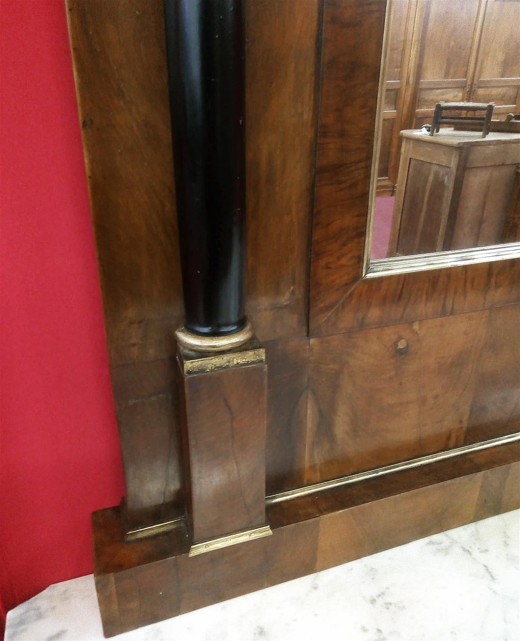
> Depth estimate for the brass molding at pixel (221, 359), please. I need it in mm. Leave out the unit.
618
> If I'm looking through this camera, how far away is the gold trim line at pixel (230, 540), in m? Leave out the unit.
0.694
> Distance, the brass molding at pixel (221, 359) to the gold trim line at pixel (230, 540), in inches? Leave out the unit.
7.3
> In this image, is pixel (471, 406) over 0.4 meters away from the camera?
Yes
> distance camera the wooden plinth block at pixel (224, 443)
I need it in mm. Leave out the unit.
649
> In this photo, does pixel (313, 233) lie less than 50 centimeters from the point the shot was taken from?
No
